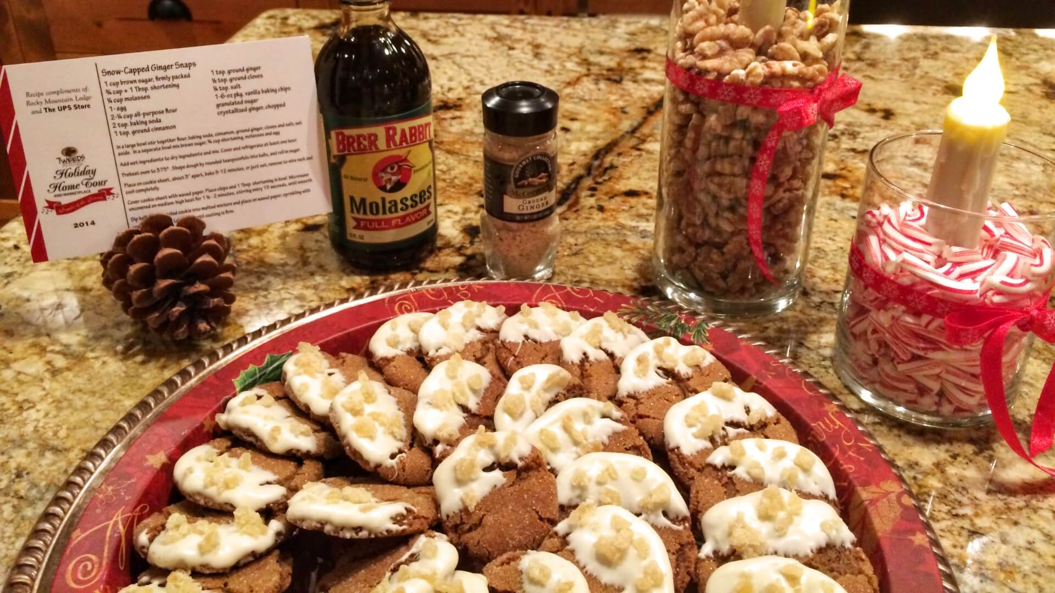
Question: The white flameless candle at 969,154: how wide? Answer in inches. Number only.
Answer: 1.1

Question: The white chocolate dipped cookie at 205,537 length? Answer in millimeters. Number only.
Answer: 65

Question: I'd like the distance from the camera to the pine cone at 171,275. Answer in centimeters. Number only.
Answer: 65.0

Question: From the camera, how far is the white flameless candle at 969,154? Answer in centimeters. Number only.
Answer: 57.5

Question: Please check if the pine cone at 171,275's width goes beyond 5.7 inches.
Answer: Nope

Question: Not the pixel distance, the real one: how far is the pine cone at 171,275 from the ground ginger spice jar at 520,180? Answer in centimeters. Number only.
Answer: 19.3

